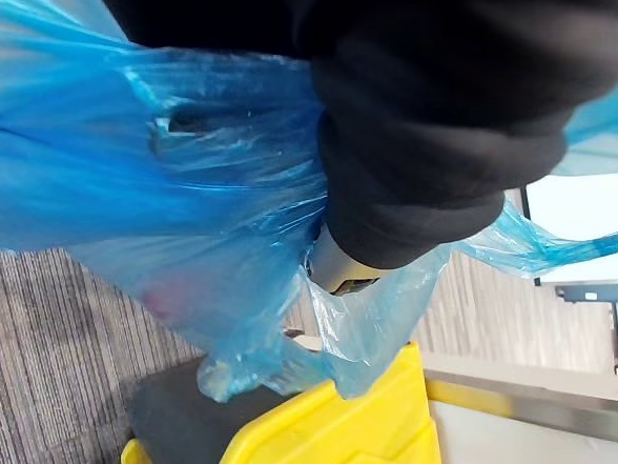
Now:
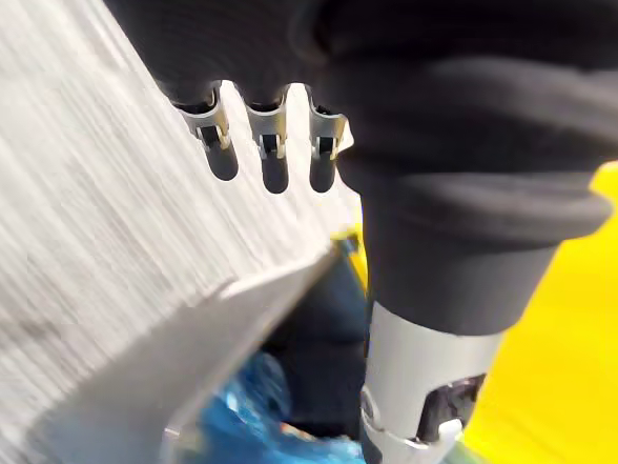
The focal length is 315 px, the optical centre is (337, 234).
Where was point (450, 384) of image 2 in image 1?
moved
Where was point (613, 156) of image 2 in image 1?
moved
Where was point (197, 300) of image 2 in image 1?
hidden
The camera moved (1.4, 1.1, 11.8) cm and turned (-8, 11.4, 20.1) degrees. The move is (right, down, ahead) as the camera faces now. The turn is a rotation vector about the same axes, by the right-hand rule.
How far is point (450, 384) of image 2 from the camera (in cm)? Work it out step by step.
Match in image 1: it moved, so can't triangulate
Estimated depth ≈ 9.0 cm
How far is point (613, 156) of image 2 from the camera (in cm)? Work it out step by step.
Match in image 1: it moved, so can't triangulate
Estimated depth ≈ 5.6 cm
